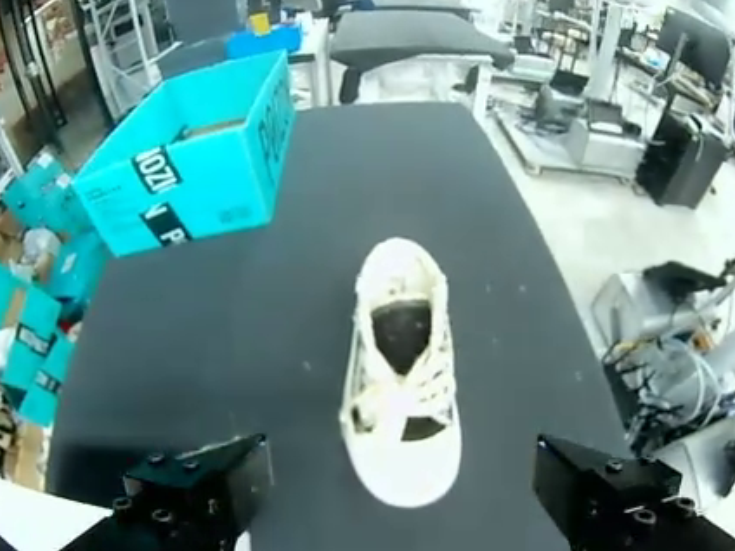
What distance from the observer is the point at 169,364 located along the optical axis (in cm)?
36.5

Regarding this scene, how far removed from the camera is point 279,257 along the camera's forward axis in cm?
46.3

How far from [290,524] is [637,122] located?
9.183ft

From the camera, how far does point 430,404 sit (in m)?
0.26

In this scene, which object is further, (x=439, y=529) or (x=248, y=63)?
(x=248, y=63)

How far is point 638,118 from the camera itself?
190.7cm

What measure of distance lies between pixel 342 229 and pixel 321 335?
6.54 inches

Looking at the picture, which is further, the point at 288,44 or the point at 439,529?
the point at 288,44

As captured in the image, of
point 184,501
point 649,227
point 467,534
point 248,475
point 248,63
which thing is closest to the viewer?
point 184,501

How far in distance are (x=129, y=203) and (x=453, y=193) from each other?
18.73 inches

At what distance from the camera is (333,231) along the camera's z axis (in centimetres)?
49.1

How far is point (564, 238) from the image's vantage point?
1.52 metres

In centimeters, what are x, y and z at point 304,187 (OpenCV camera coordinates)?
(-10.0, -13.8, 56.2)

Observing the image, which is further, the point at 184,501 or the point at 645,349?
the point at 645,349

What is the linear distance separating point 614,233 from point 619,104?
2.826ft

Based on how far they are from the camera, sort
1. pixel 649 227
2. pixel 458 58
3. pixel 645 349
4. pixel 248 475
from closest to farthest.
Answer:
pixel 248 475 < pixel 645 349 < pixel 458 58 < pixel 649 227

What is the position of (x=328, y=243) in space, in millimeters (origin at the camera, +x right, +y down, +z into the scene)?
(-51, -42, 477)

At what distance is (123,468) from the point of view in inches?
11.13

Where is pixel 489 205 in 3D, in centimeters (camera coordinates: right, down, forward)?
(18.1, -10.8, 52.4)

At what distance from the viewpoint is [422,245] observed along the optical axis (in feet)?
1.53

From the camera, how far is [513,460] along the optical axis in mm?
286

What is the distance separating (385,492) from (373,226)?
0.34m

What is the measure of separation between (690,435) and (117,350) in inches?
48.49
